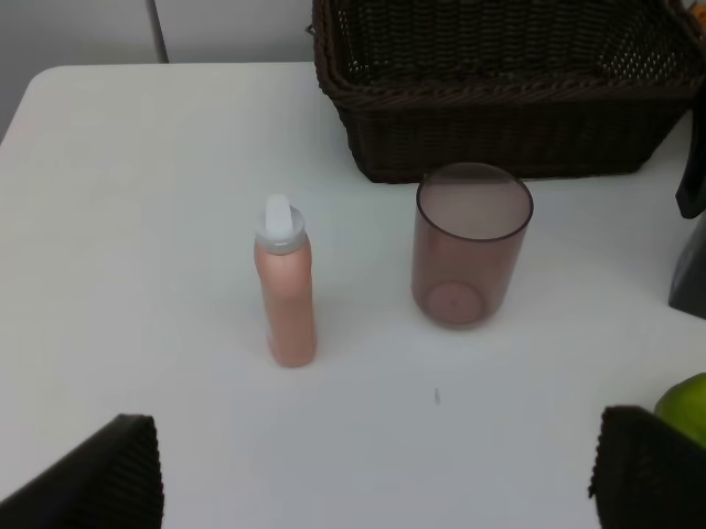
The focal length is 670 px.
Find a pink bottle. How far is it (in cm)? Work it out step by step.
Location: (287, 289)
Opposite edges: (261, 283), (311, 278)
Size in the image = √((311 − 261)² + (283 − 278)²) = 50 px
Actual size ≈ 2.9 cm
Distance = focal length × actual size / size in the image = 670 × 2.9 / 50 = 38.9 cm
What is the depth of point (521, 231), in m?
0.384
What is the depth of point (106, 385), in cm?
43.2
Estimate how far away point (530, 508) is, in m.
0.380
